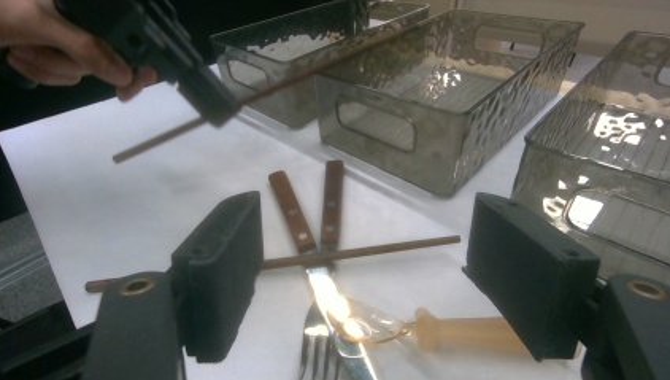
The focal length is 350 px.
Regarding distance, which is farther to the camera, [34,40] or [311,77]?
[311,77]

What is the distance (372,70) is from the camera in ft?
1.239

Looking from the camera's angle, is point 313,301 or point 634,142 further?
point 634,142

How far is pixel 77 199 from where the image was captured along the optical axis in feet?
1.028

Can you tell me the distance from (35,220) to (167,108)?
0.210m

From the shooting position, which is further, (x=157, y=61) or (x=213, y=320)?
(x=157, y=61)

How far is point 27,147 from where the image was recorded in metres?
0.396

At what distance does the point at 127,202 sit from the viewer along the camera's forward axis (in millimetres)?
306

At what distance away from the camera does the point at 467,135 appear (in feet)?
0.812

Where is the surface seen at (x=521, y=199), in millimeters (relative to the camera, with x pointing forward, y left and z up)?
(221, -120, -6)

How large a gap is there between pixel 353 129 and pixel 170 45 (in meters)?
0.158

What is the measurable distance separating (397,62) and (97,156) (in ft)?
1.153

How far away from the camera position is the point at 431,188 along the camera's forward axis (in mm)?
281

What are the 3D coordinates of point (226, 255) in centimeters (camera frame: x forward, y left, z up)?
(7.1, 2.3, -1.3)

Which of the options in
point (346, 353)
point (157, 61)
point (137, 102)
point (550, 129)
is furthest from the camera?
point (137, 102)

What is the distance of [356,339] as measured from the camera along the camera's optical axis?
7.55 inches

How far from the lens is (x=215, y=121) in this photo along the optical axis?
25.6 cm

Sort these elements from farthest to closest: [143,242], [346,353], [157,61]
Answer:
[143,242]
[157,61]
[346,353]

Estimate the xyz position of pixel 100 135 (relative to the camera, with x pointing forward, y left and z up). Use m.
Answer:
(0.406, 0.278, 0.064)

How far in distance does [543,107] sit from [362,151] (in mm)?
224

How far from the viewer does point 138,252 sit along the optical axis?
0.259 meters

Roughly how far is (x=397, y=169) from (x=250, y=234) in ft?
0.738

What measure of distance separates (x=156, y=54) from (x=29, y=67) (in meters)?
0.091
